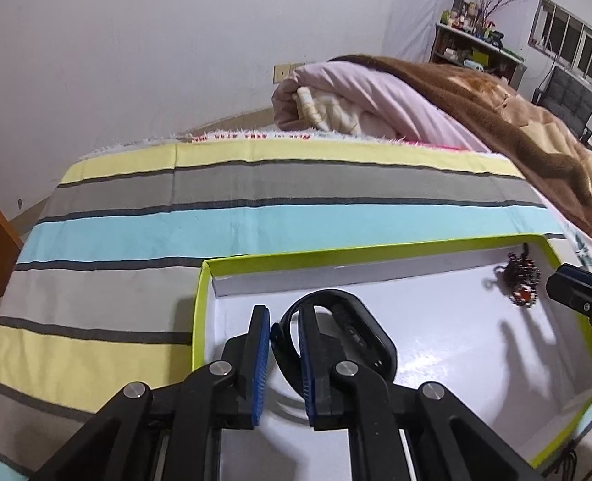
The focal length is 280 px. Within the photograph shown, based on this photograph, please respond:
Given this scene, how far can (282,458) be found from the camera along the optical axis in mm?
105

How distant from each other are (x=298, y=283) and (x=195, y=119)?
1140 mm

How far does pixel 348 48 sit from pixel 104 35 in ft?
3.978

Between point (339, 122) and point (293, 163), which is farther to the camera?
point (339, 122)

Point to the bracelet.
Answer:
(519,282)

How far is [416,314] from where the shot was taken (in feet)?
0.534

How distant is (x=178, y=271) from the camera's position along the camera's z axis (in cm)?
16.8

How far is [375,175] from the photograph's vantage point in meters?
0.251

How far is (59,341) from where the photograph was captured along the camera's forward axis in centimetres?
12.2

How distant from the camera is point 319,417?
0.206ft

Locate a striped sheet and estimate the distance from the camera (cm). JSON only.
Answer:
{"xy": [130, 204], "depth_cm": 20.2}

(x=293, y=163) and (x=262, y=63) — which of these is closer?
(x=293, y=163)

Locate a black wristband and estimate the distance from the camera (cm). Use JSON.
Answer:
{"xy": [363, 333], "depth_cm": 13.9}

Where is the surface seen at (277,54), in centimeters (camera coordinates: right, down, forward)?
(-7.8, -84.3, 107.6)

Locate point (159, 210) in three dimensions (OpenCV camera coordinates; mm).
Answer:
(-106, -24, 201)

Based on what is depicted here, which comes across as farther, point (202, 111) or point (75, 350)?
point (202, 111)

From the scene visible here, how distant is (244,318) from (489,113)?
637 mm

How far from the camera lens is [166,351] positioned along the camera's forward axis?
0.443 ft

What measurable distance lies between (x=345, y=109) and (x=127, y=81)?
0.824 meters

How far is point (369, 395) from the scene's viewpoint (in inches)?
2.53
